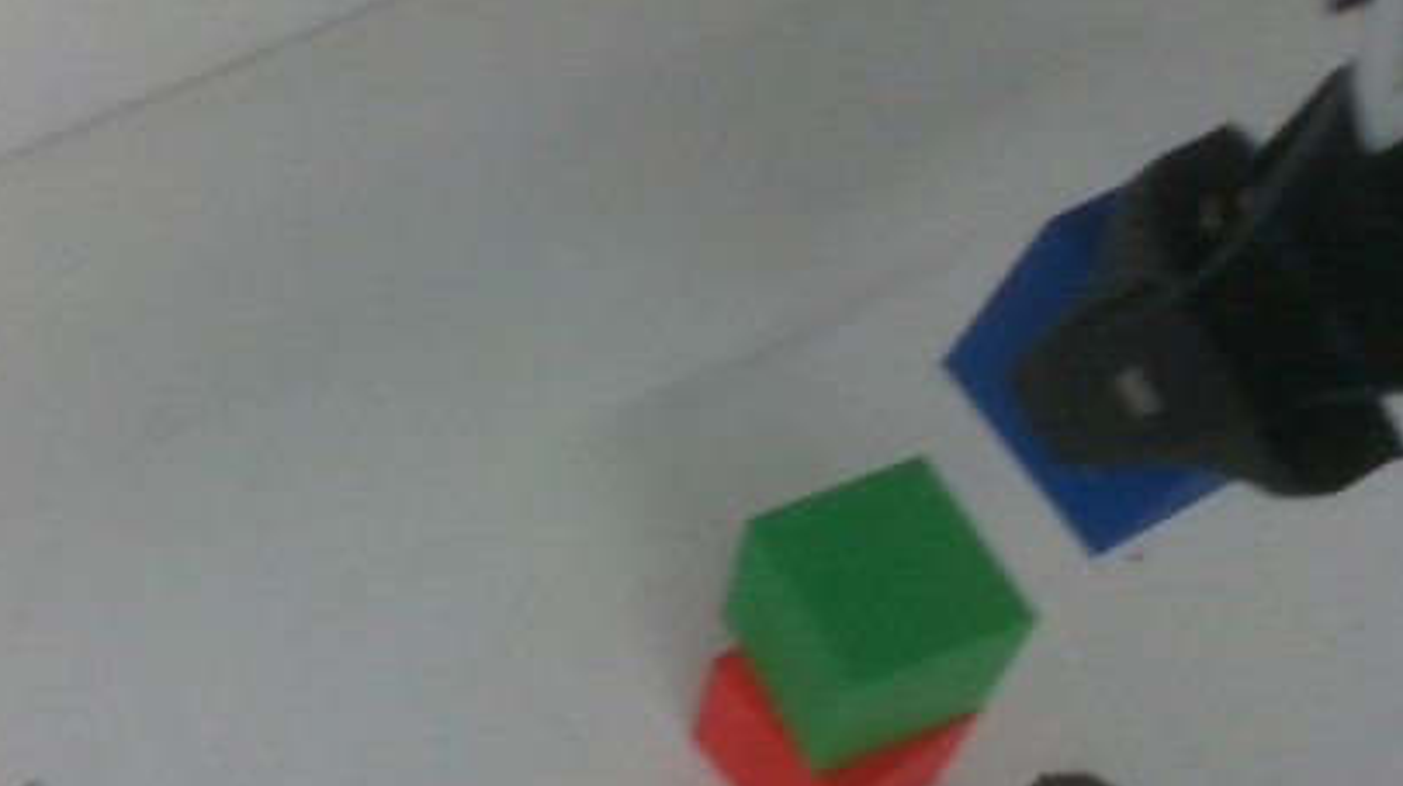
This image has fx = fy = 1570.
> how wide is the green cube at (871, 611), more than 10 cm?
No.
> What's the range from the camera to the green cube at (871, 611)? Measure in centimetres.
36.8 cm.
